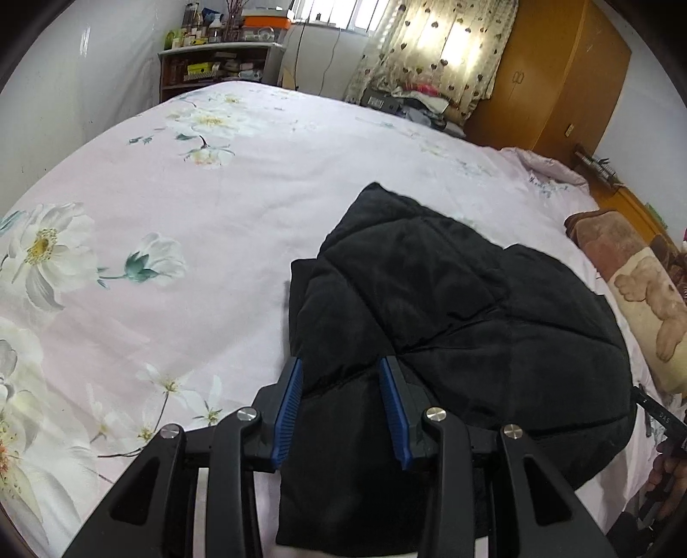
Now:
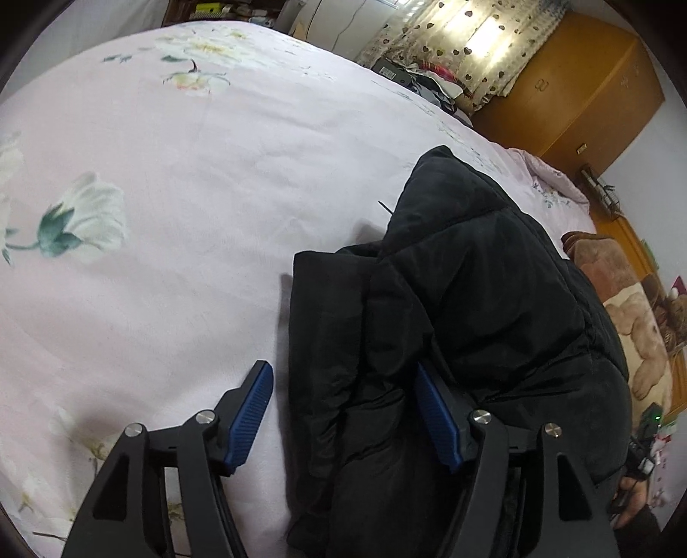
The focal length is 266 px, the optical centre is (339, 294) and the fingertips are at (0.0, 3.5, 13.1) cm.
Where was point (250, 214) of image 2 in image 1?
[261, 249]
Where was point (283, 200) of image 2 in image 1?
[282, 237]
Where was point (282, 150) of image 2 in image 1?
[279, 203]
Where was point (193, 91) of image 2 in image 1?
[208, 165]
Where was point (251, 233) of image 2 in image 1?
[263, 259]
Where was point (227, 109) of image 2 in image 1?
[235, 176]
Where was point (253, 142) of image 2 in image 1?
[257, 200]
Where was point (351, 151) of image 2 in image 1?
[333, 191]
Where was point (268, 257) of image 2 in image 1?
[275, 272]
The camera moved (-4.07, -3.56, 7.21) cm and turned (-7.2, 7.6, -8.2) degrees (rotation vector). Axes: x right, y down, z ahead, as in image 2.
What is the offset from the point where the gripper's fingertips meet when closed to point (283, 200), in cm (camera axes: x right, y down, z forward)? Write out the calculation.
In image 1: (282, 237)
Lens distortion: small
With the camera's turn undone = (282, 237) rotated by (7.2, -7.6, 8.2) degrees = (253, 187)
Disparity in x = 253 - 283 = -30 px
Pixels from centre = 253 - 339 = -86 px
Depth = (focal length · move right - pixels from centre · move ahead) / disparity = (266 · (-4.07) - (-86) · 7.21) / (-30) = (-1082.62 - (-620.06)) / (-30) = -462.56 / (-30) = 15.4 cm
Right of the camera ≈ -3.4 cm
Down from the camera ≈ -5.8 cm
Offset = (right, down, depth) - fingertips = (-3.4, -5.8, 15.4) - (0.0, 3.5, 13.1) = (-3.4, -9.3, 2.3) cm
Between the fingers? no
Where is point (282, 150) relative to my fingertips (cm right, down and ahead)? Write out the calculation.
In image 1: (279, 203)
Lens distortion: too large to triangulate
Depth ≈ 18.7 cm
Right of the camera ≈ -4.5 cm
Down from the camera ≈ -11.5 cm
Offset = (right, down, depth) - fingertips = (-4.5, -11.5, 18.7) - (0.0, 3.5, 13.1) = (-4.5, -15.0, 5.6) cm
Between the fingers? no
